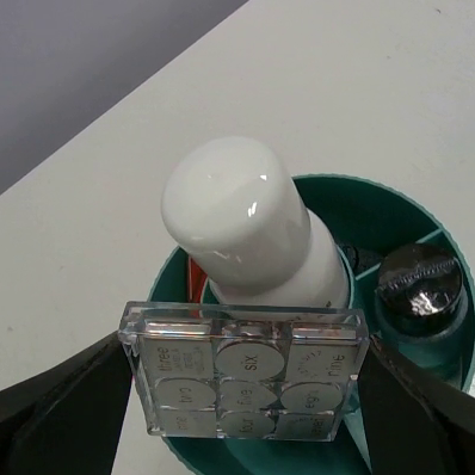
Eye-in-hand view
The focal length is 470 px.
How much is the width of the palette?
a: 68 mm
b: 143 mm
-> a
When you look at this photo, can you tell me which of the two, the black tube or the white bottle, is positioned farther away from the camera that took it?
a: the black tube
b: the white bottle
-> a
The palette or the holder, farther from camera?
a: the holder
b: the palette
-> a
